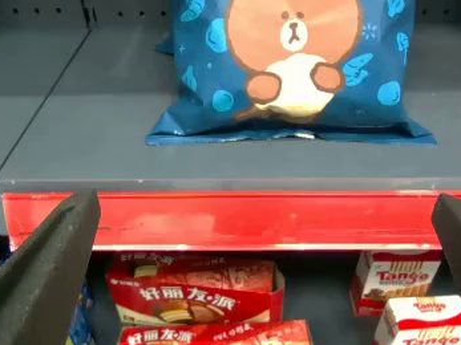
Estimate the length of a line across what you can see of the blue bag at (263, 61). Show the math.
Actual size ≈ 17.5 cm
Edge pixels: (174, 61), (405, 61)
Size in pixels = 405 - 174 = 231 px
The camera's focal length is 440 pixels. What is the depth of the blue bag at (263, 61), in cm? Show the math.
Distance = focal length · actual size / size in pixels = 440 · 17.5 / 231 = 33.3 cm
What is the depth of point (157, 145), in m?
0.334
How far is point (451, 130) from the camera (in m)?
0.344
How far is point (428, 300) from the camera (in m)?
0.563
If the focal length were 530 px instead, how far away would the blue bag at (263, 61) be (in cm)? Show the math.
Distance = focal length · actual size / size in pixels = 530 · 17.5 / 231 = 40.2 cm
